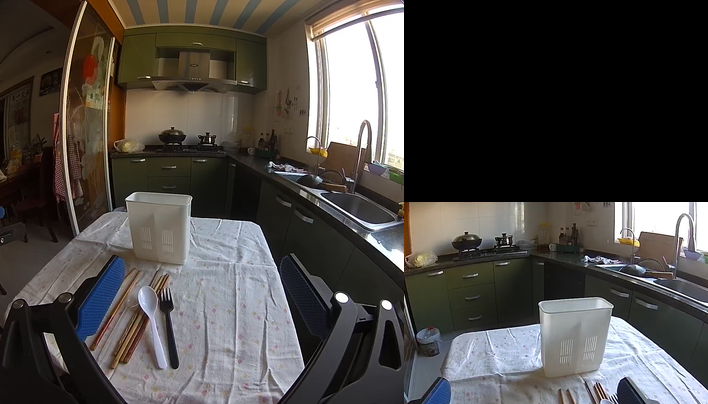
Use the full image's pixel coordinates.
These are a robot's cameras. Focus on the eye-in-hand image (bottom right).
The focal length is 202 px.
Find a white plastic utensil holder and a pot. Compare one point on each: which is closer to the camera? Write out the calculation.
White plastic utensil holder: pixel (576, 337), depth ≈ 38.9 cm
Pot: pixel (466, 242), depth ≈ 182.8 cm
Compare the depths: 38.9 < 182.8
Answer: white plastic utensil holder
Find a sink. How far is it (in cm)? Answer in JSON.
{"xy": [692, 291], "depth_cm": 89.4}
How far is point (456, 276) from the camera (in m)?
1.758
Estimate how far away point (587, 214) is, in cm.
179.4
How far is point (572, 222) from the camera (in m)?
2.033
